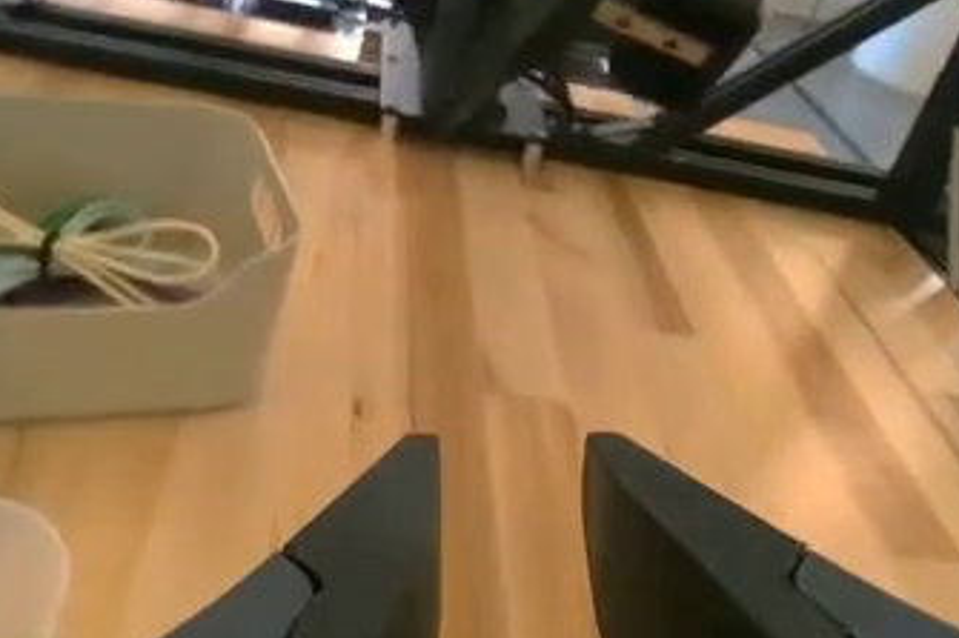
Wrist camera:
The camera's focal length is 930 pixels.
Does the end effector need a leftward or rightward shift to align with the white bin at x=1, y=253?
Left, I think.
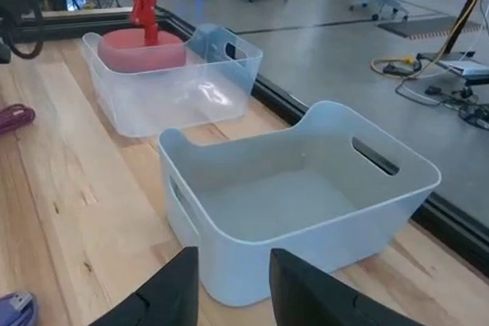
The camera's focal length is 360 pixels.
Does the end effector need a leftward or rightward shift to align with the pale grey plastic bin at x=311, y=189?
Right, I think.
